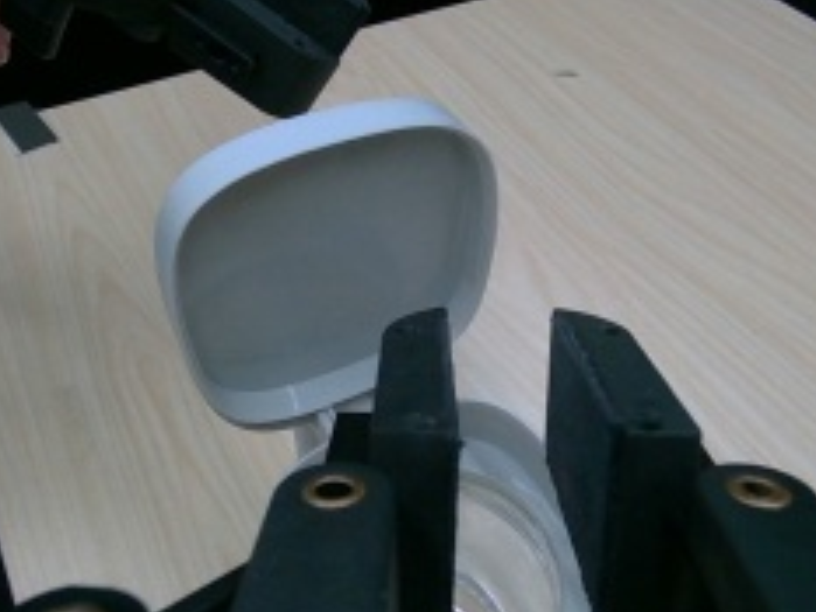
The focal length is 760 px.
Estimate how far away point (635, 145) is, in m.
0.446
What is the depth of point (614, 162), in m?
0.433
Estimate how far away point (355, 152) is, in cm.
14.5
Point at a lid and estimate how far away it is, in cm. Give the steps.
Position in the image: (327, 218)
Endpoints: (173, 314), (496, 190)
Span in pixels = sqrt((496 - 173)**2 + (314 - 190)**2) = 346 px
True span ~ 7.2 cm
Distance from the camera = focal length * true span / span in pixels = 760 * 7.2 / 346 = 15.8 cm
